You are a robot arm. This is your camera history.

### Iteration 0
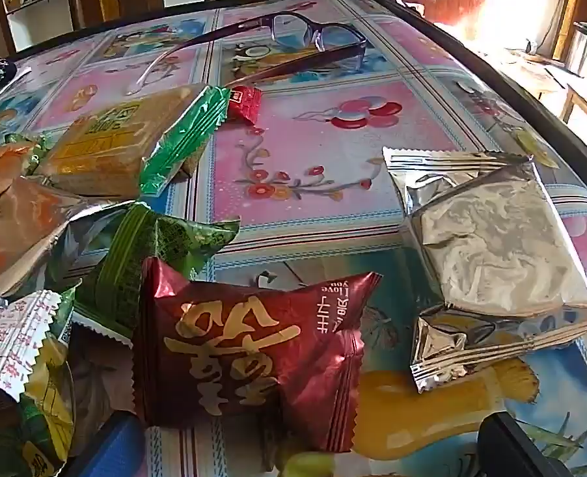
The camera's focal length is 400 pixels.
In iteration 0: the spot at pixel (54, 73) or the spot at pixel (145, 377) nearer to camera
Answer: spot at pixel (145, 377)

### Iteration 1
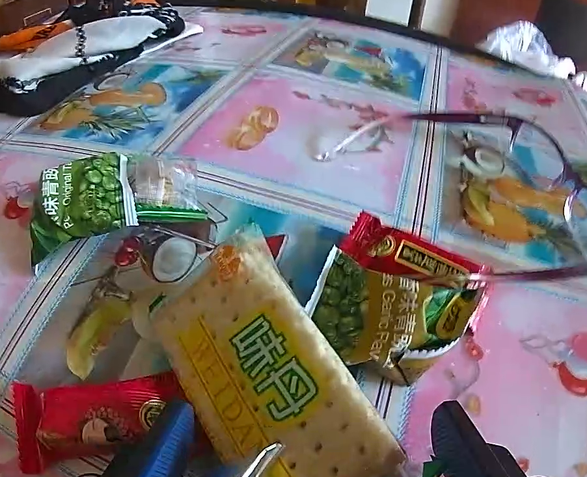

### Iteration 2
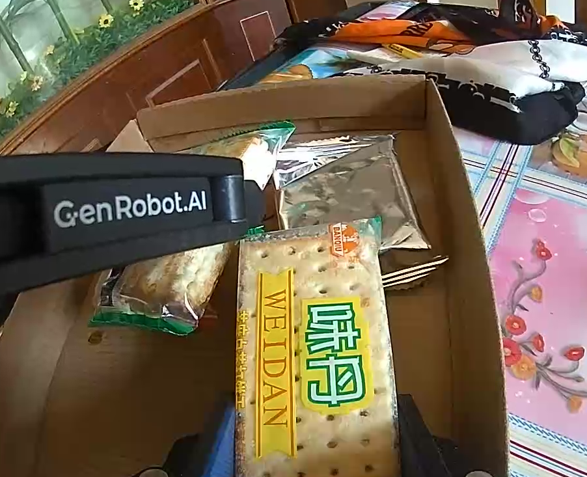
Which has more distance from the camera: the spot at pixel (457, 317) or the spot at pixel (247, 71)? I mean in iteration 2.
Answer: spot at pixel (247, 71)

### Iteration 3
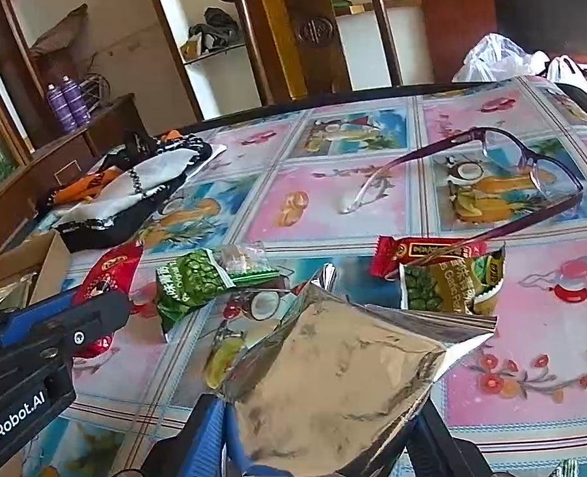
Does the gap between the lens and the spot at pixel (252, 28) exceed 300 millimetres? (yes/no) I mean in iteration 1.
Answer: Yes.
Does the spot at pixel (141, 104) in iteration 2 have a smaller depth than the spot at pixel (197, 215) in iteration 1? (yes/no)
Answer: No.
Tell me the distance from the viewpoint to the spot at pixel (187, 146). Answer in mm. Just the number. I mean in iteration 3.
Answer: 442
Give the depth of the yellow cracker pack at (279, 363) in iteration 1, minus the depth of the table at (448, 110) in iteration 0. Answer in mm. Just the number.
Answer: -117
